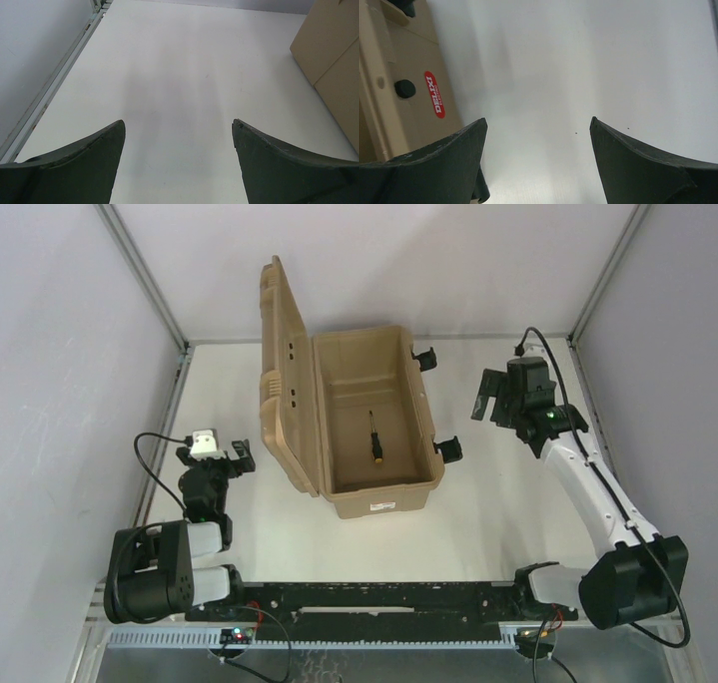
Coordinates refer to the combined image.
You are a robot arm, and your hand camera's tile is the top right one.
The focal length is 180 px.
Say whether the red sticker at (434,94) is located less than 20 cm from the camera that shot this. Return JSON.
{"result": false}
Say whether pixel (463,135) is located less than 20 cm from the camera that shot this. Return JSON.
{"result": true}
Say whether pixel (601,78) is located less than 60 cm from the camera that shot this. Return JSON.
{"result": true}
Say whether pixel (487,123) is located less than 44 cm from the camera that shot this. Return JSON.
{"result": true}
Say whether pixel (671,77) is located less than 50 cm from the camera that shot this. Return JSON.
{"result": true}
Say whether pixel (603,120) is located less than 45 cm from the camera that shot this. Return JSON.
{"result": true}
